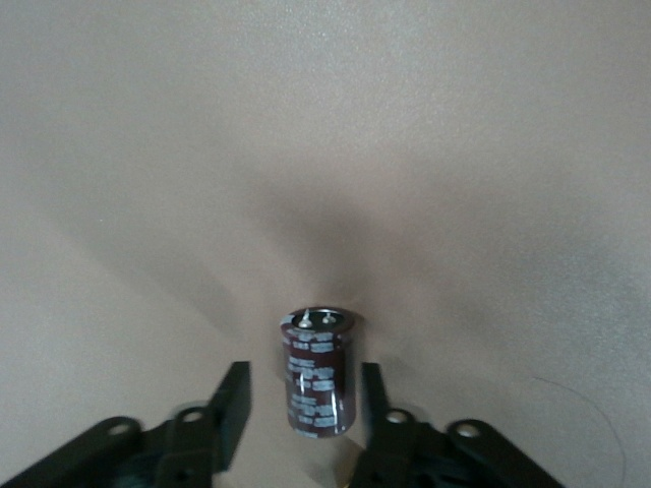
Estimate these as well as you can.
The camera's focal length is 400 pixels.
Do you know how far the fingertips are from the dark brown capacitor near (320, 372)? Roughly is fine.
1 in.

